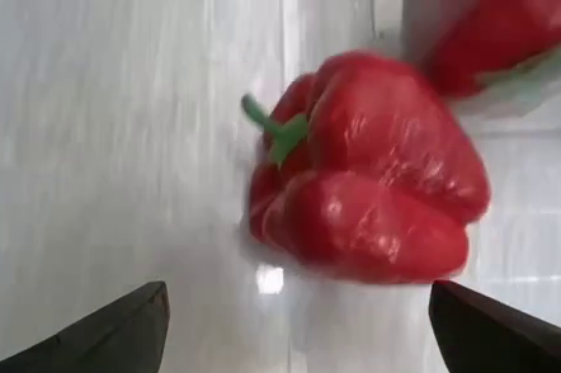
Relative to my fingers, the red pepper located at (508,31) is on my right.
The fingertips would come level with the red pepper located at (508,31) after a forward move of 1.5 inches.
In the tool frame, the red pepper located at (508,31)'s up/down displacement from the approach line is 2.7 inches up.
